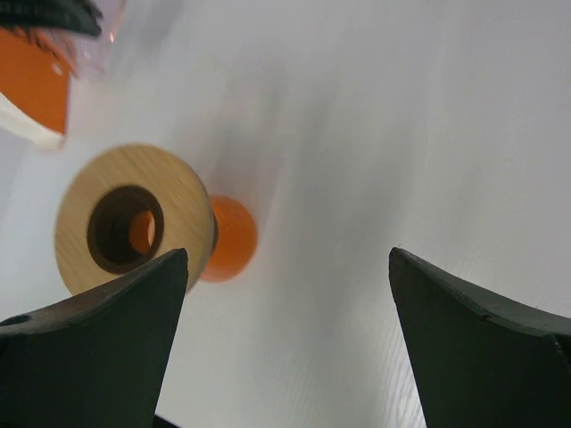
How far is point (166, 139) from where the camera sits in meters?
0.400

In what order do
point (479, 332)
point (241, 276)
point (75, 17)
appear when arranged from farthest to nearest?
point (241, 276) > point (75, 17) > point (479, 332)

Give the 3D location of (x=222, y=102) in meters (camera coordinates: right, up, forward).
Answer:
(-0.074, 0.126, 0.387)

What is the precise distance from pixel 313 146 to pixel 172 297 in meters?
0.254

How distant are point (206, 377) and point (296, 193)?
208mm

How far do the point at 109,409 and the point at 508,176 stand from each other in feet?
1.094

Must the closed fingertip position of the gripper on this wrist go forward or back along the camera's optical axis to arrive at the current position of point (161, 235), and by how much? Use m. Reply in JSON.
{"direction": "forward", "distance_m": 0.077}

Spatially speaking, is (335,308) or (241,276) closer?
(335,308)

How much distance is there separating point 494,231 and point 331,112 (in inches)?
7.39

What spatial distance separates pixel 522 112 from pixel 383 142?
123mm

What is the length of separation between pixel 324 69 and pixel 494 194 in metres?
0.205

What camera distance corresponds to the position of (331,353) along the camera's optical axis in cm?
32.3

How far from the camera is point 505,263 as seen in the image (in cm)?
29.6

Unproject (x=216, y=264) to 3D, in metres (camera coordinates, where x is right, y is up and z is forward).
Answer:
(-0.066, -0.043, 0.313)

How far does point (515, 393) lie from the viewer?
0.067 meters

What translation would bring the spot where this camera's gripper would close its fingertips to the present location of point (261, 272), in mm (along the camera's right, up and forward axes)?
(-27, -40, 201)

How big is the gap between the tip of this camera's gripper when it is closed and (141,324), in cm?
6.5

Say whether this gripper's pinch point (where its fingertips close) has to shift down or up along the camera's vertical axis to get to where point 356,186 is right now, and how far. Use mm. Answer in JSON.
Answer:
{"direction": "up", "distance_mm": 45}

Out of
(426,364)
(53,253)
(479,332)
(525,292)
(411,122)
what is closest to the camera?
(479,332)

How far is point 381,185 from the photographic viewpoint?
1.088ft

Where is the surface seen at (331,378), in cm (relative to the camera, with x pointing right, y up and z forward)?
(3.9, -15.0, 32.0)

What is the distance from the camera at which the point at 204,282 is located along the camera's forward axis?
0.365 m

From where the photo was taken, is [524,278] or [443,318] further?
[524,278]

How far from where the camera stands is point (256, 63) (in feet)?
1.255

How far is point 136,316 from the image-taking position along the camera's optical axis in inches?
3.98

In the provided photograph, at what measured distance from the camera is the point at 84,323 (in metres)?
0.076

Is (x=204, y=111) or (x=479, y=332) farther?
(x=204, y=111)
